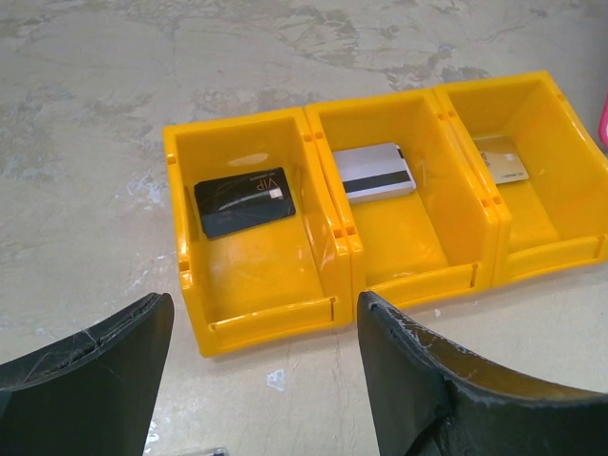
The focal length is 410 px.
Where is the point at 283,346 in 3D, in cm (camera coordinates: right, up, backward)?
(-1.8, -9.8, -33.8)

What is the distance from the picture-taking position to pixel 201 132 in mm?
331

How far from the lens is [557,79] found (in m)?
0.50

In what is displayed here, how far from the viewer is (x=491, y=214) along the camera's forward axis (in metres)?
0.32

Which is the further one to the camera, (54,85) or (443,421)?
(54,85)

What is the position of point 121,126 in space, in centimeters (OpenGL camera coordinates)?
(-19.1, 10.6, -42.0)

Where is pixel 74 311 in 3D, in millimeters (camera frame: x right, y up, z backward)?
(-193, -70, -334)

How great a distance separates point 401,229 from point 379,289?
93 mm

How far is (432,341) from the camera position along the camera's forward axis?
0.10m

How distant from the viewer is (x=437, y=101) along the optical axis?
0.37 meters

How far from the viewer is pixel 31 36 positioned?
0.47 m

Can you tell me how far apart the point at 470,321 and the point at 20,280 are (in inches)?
15.45

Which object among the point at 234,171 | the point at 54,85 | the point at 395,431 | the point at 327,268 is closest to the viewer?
the point at 395,431

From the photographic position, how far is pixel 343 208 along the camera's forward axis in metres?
0.31

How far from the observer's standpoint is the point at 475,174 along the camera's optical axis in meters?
0.34

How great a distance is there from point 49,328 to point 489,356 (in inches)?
14.52

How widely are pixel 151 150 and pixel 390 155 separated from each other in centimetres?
24.1

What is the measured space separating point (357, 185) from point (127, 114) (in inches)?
9.98

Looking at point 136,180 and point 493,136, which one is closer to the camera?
point 136,180

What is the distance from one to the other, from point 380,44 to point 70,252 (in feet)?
1.37

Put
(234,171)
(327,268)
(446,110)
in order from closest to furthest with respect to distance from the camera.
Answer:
(327,268), (446,110), (234,171)

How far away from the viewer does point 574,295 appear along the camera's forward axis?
383mm

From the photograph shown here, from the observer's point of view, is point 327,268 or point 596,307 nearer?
point 327,268
